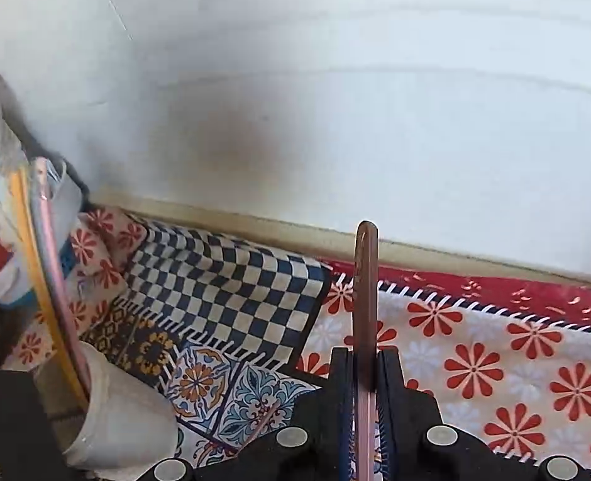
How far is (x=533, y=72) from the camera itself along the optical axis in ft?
0.389

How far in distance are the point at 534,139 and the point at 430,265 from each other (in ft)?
0.356

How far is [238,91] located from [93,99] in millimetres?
165

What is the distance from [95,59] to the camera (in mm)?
240

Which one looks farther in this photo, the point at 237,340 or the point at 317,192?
the point at 237,340

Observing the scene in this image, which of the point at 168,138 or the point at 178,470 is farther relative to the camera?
the point at 168,138

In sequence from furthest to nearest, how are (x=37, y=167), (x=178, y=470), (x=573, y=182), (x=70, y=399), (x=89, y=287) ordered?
(x=89, y=287), (x=70, y=399), (x=37, y=167), (x=573, y=182), (x=178, y=470)

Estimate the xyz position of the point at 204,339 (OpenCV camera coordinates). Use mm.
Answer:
(-78, 81, 313)

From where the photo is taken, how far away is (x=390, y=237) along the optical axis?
0.249m

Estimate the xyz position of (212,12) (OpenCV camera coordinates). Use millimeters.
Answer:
(-46, -114, 169)

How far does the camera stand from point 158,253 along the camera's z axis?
1.319ft

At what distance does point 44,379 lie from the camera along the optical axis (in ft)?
0.762

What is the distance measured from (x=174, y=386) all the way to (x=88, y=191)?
12.09 inches

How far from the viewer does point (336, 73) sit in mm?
169

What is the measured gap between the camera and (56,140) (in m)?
0.391

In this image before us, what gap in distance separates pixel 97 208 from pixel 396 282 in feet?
1.220

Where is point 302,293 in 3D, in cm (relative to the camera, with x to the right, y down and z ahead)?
(0.5, 4.1, 30.6)

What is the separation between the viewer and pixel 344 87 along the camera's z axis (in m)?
0.174

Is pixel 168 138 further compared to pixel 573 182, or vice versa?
pixel 168 138

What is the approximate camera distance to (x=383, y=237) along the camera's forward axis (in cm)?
25.3

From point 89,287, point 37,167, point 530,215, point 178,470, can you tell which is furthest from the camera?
point 89,287

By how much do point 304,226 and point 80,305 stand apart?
0.959 feet

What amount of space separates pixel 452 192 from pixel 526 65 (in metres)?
0.086
